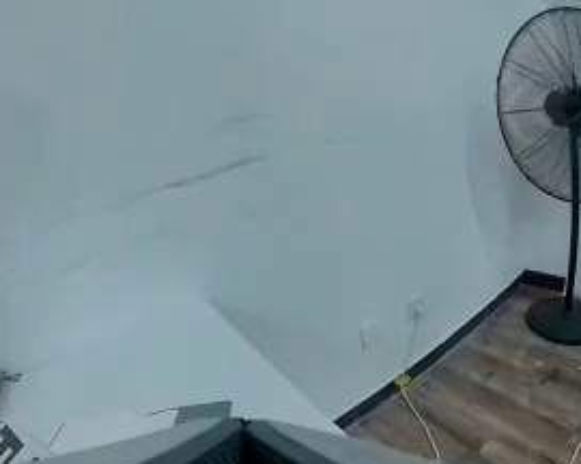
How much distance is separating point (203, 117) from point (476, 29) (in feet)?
4.835

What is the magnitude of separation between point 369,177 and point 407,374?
0.879m

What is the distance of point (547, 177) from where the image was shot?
129.9 centimetres

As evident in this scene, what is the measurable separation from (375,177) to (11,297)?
110.6 centimetres

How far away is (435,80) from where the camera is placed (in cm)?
123.4

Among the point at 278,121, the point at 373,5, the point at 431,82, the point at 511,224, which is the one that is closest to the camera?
the point at 278,121

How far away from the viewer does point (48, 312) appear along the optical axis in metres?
0.621

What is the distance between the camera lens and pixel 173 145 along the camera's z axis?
74.9 cm

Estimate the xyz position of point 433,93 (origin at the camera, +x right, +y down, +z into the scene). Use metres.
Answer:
(0.576, -0.555, 1.231)

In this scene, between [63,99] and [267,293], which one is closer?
[63,99]

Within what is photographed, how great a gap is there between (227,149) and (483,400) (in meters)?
1.366

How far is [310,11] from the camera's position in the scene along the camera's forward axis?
0.914m

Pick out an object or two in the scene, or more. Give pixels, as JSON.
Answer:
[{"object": "fan", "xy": [573, 114]}]

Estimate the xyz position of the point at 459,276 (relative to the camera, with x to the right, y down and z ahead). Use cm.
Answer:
(79.0, 19.4, 144.5)

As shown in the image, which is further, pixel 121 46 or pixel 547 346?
pixel 547 346

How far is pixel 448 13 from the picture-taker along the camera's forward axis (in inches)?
50.03

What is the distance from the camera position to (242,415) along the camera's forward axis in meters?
0.402

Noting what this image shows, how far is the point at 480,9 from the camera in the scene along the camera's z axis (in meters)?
1.416
